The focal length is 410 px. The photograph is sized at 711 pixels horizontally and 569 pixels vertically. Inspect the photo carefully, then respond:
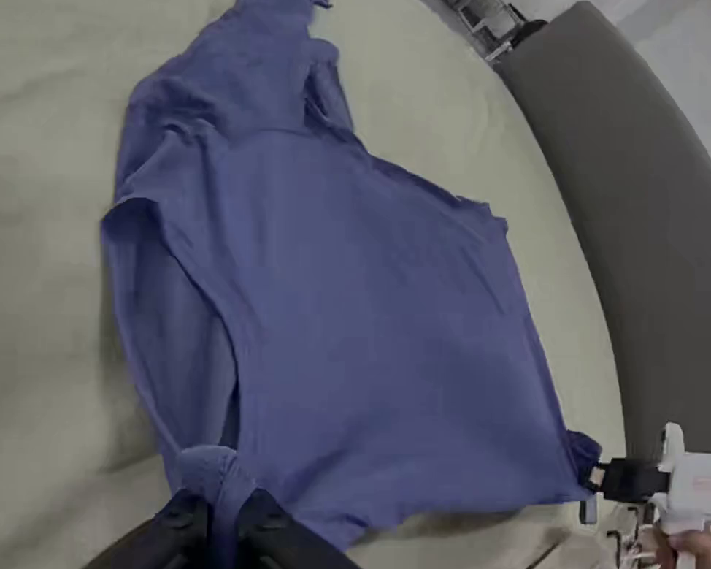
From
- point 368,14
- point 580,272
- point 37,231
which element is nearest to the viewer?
point 37,231

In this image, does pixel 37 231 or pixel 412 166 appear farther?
pixel 412 166

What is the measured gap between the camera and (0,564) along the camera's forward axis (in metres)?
0.106

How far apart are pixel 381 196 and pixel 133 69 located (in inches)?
9.97

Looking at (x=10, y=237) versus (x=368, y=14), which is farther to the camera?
(x=368, y=14)

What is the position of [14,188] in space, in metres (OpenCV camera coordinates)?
(-0.186, -0.060, 0.175)

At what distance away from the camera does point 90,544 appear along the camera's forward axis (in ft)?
0.459

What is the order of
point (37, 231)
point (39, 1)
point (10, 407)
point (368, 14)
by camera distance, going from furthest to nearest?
point (368, 14)
point (39, 1)
point (37, 231)
point (10, 407)

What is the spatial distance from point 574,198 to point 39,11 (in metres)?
1.344

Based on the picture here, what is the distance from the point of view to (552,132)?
1280mm

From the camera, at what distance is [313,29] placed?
0.513 metres

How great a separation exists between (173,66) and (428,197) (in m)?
0.297

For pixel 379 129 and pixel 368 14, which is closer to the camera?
pixel 379 129

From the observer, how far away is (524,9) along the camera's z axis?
678.4 centimetres

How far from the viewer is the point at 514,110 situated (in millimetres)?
1295

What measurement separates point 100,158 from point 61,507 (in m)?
0.210

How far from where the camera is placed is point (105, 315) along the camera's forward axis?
0.190 meters

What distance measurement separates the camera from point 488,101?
1054mm

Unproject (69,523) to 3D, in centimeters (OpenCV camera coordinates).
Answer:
(-12.5, 11.3, 13.7)

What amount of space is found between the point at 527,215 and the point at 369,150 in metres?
0.497

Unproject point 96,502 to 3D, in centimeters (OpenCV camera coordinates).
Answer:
(-11.7, 10.5, 15.1)

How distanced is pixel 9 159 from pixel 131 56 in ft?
0.496

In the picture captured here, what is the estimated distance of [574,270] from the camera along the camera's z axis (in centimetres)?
98.1
